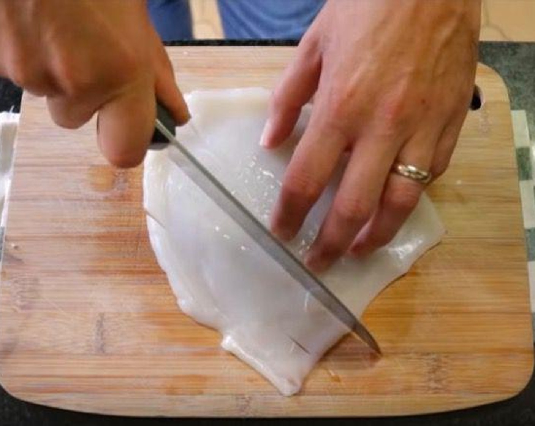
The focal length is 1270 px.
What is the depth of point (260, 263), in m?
0.76
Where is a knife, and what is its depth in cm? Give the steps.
Position in the image: (254, 225)
Endpoints: (155, 126), (380, 353)
Apparent size = √((380 − 155)² + (353 − 126)²) = 320 px
Physical size ≈ 18.6 cm
Depth = focal length × physical size ÷ apparent size = 1270 × 18.6 ÷ 320 = 73.8 cm
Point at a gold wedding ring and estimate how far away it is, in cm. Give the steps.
Position in the image: (412, 172)
Endpoints: (393, 166), (431, 179)
Apparent size = √((431 − 393)² + (179 − 166)²) = 40 px
Physical size ≈ 2.3 cm
Depth = focal length × physical size ÷ apparent size = 1270 × 2.3 ÷ 40 = 73.0 cm
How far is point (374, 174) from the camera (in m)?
0.70
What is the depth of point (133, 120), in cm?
61.4
